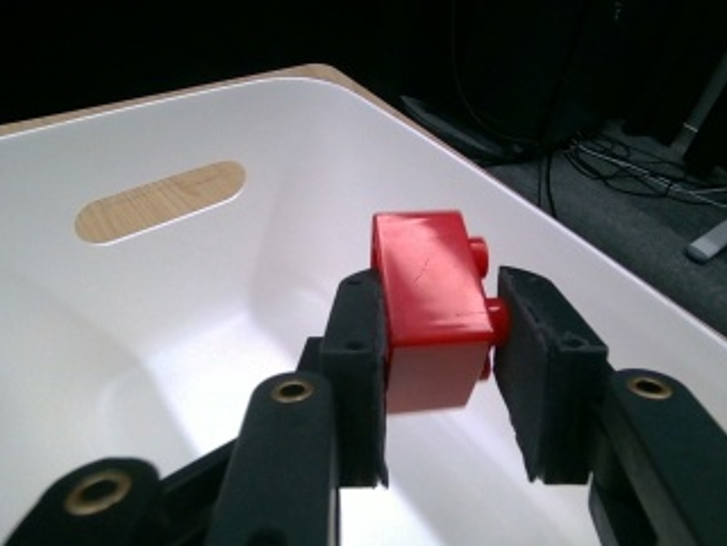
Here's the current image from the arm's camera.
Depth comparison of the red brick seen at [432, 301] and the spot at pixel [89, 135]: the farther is the spot at pixel [89, 135].
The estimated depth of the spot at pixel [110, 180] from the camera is 9 inches.
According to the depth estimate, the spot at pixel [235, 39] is 49 inches from the camera.
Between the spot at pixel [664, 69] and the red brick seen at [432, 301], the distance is 88 inches.
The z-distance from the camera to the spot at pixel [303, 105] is 10 inches.
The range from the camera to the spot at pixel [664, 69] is 72 inches.
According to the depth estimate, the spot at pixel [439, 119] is 67 inches from the camera.
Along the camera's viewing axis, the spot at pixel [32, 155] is 8 inches out.
